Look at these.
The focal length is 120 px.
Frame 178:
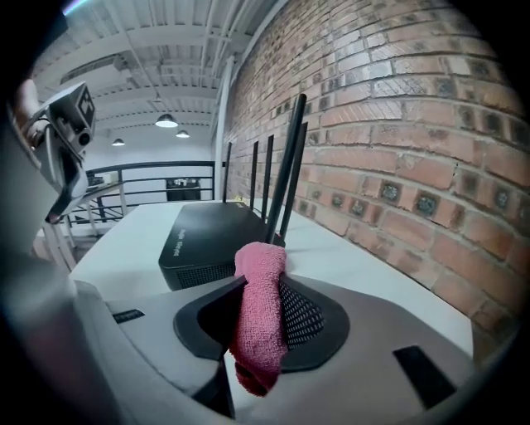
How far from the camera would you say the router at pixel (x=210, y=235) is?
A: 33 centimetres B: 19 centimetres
B
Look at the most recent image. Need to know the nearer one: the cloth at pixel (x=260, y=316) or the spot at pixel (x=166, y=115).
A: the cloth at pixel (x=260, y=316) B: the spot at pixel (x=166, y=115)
A
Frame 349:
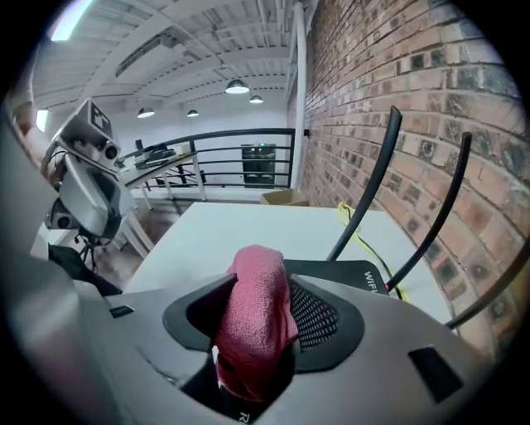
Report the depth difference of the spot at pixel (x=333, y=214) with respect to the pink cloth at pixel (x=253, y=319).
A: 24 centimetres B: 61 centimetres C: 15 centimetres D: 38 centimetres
A
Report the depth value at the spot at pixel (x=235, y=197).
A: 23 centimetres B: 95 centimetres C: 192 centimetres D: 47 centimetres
C
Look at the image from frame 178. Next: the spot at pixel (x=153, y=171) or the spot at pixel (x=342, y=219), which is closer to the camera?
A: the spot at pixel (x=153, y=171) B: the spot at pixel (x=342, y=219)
B
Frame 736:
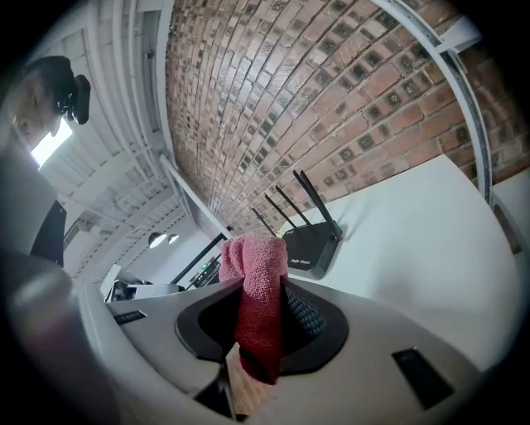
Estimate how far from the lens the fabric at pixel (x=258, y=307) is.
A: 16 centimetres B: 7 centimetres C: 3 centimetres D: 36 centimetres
B
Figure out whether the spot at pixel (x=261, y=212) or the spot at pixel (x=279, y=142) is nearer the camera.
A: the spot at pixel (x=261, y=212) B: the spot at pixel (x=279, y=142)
B
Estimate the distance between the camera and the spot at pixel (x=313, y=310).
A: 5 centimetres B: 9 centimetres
A
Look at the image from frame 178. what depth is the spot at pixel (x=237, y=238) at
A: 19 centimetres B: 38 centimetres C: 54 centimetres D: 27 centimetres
A
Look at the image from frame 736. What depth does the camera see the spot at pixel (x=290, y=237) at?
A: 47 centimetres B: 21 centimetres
A
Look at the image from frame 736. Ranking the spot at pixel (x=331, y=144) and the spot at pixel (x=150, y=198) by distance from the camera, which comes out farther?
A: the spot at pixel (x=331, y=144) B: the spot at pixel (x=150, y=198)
B
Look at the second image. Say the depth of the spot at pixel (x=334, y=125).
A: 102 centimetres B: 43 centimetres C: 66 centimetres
C
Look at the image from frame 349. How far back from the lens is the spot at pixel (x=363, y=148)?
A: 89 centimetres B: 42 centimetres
B
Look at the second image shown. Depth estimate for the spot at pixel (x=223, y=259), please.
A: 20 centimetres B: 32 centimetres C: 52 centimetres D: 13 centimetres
A
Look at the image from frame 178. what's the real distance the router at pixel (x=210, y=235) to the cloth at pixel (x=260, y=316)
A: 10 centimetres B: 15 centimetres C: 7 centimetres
B
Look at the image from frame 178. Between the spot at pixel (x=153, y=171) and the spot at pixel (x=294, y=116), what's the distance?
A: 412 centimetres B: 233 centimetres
A
